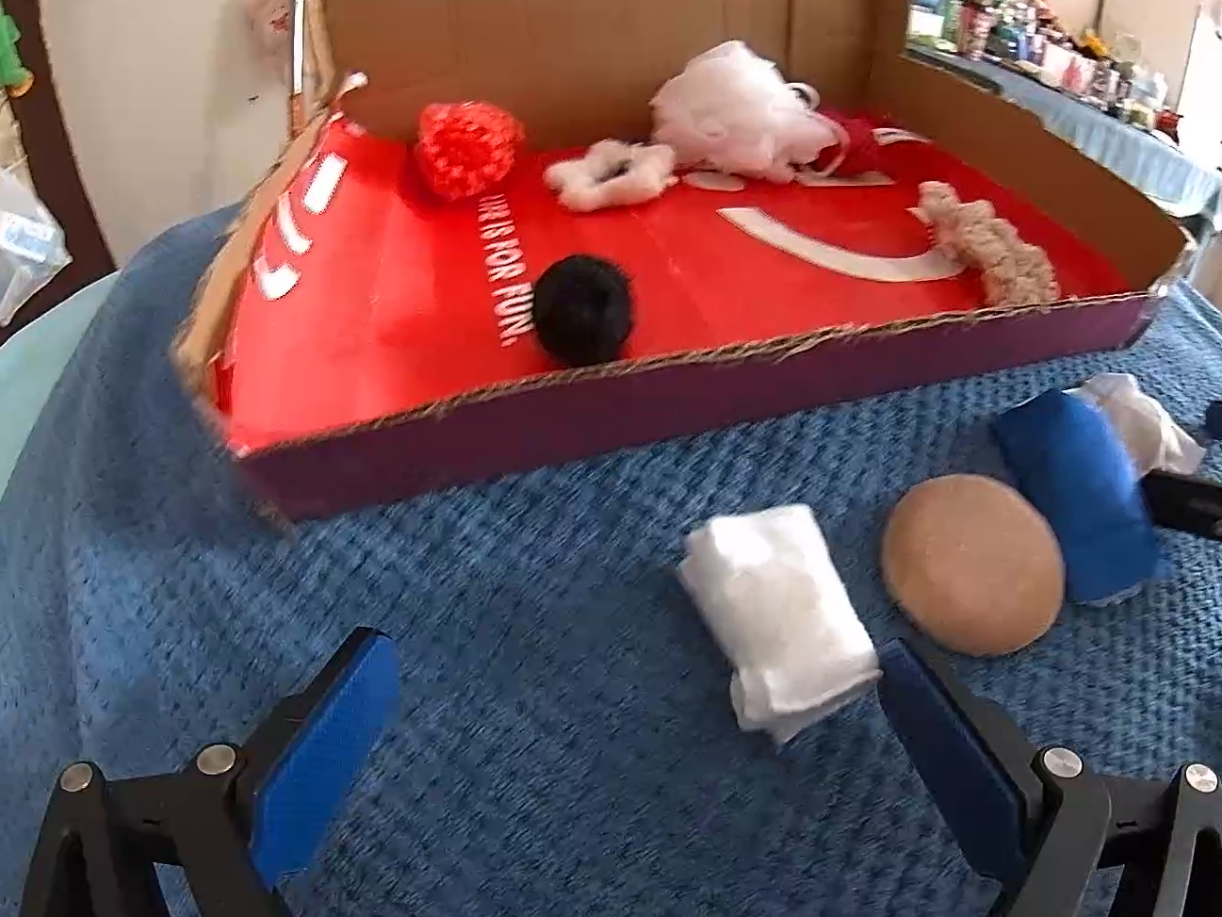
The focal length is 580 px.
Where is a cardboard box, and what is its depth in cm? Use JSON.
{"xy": [570, 36], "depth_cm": 26.6}
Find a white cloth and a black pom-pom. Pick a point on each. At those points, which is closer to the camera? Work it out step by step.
White cloth: at (763, 584), depth: about 11.6 cm
Black pom-pom: at (580, 303), depth: about 16.3 cm
Depths: 11.6 < 16.3
Closer: white cloth
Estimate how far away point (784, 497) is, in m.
0.152
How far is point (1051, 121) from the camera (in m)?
0.708
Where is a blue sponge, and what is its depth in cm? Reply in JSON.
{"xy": [1067, 457], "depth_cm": 14.4}
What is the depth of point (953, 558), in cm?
12.9
